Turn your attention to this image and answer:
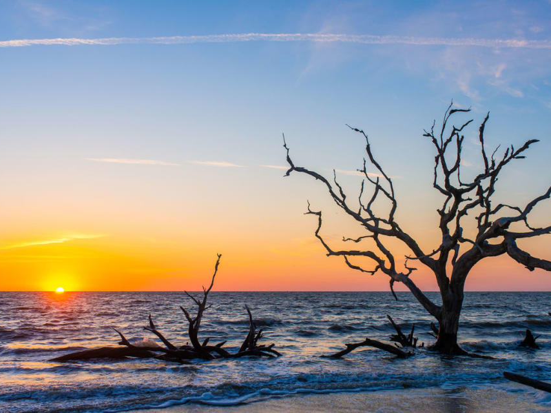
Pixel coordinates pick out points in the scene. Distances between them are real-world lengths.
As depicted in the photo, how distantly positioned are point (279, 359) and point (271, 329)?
1298cm

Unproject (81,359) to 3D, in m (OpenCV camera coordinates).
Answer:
(-6.15, 4.88, 14.80)

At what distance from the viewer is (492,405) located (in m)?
8.77

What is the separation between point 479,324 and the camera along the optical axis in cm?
3103

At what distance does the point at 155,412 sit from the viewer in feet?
28.1

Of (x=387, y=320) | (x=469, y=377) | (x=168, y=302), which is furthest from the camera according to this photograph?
(x=168, y=302)

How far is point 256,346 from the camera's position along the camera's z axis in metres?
15.1

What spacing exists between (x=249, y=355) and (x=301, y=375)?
142 inches

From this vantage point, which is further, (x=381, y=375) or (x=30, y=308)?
(x=30, y=308)

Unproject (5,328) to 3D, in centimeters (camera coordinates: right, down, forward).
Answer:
(-1573, 714, 2719)

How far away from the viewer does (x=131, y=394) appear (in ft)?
33.2

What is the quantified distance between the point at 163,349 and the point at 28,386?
142 inches

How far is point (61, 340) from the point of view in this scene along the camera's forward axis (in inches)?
877

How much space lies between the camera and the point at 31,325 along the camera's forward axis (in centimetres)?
2967

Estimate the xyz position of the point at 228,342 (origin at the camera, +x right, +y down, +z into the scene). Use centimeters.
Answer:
(-215, 634, 2154)

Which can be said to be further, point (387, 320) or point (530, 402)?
point (387, 320)

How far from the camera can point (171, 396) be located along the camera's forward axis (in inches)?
381

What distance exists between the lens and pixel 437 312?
13.6 m

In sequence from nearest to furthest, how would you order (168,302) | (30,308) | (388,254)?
(388,254) → (30,308) → (168,302)

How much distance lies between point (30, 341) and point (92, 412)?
15.8m

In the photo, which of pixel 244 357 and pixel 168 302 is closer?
pixel 244 357

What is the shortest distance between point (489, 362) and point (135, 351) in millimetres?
10456

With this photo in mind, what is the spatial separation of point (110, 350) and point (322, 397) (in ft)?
23.9
